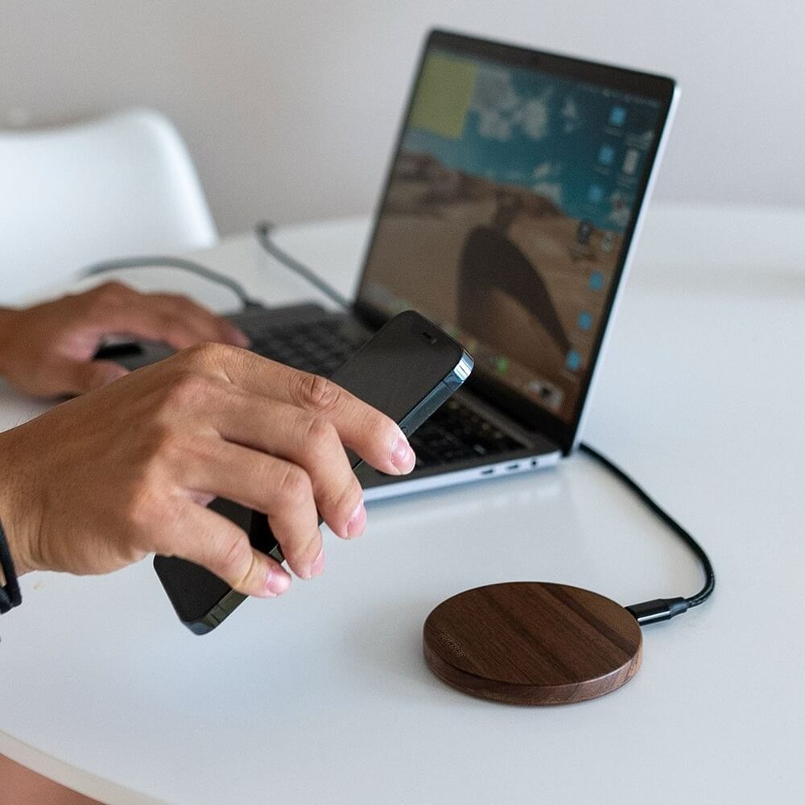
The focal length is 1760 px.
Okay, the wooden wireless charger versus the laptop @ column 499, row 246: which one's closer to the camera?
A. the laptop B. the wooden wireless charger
B.
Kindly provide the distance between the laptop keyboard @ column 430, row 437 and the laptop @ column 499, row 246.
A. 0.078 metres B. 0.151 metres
B.
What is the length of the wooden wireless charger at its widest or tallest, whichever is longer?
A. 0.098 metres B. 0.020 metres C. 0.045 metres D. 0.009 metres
A.
